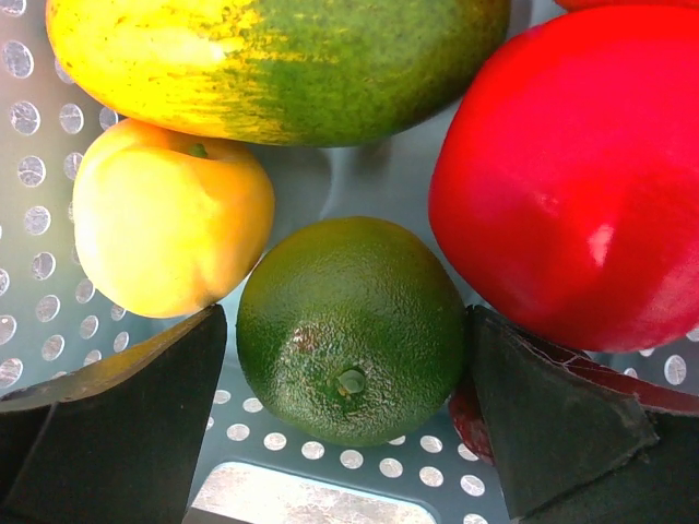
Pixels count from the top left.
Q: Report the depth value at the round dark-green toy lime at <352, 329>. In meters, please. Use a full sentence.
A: The round dark-green toy lime at <352, 329> lies at roughly 0.113 meters from the camera.
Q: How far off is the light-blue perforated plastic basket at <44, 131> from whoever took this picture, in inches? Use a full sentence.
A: From where the picture was taken, the light-blue perforated plastic basket at <44, 131> is about 5.1 inches away.
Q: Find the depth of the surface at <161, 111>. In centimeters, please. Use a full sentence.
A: The depth of the surface at <161, 111> is 10.6 centimeters.
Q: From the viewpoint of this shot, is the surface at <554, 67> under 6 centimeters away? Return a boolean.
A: false
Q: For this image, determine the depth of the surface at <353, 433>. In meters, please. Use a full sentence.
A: The surface at <353, 433> is at a depth of 0.119 meters.
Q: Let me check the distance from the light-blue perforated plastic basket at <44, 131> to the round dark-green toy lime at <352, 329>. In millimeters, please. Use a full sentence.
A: The segment joining the light-blue perforated plastic basket at <44, 131> and the round dark-green toy lime at <352, 329> has a length of 112 millimeters.
